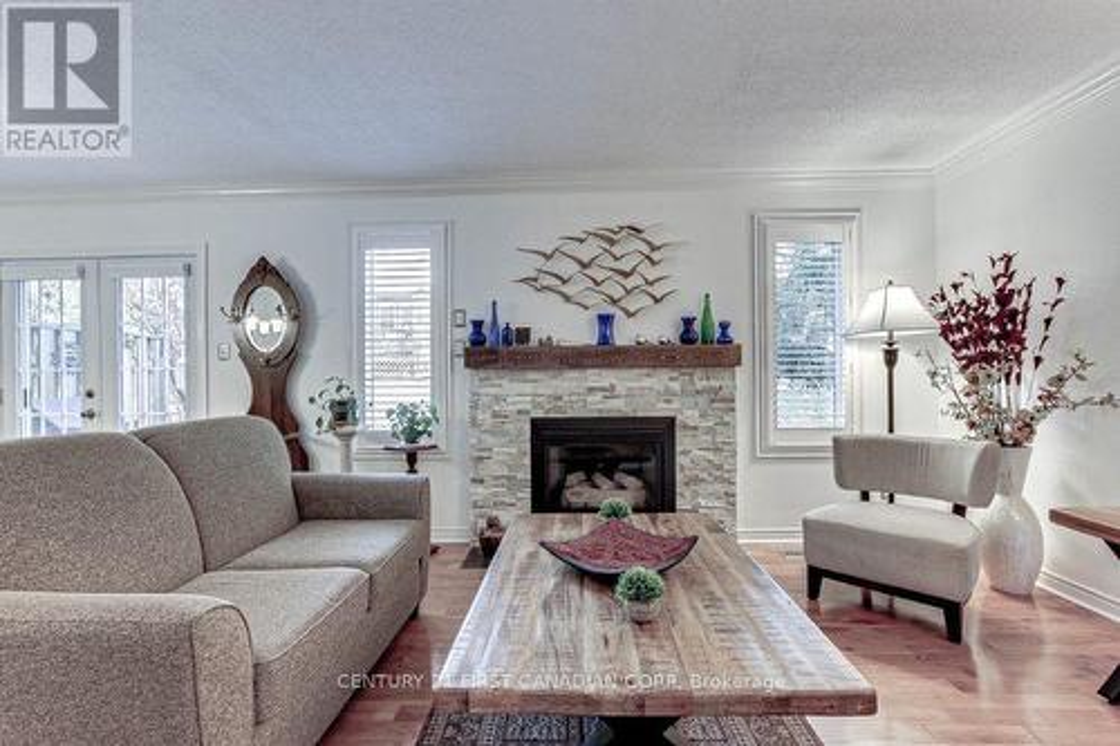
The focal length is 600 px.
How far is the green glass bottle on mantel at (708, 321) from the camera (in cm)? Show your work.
Opposite edges: (708, 293), (708, 344)
True size ≈ 34.8 cm
Size in the image = 344 - 293 = 51 px
Distance = focal length · true size / size in the image = 600 · 34.8 / 51 = 409.4 cm
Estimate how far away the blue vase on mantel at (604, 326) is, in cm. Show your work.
Opposite edges: (605, 312), (605, 346)
True size ≈ 23.0 cm
Size in the image = 346 - 312 = 34 px
Distance = focal length · true size / size in the image = 600 · 23.0 / 34 = 405.9 cm
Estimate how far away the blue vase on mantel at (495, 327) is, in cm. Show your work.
Opposite edges: (494, 299), (494, 348)
True size ≈ 33.1 cm
Size in the image = 348 - 299 = 49 px
Distance = focal length · true size / size in the image = 600 · 33.1 / 49 = 405.3 cm
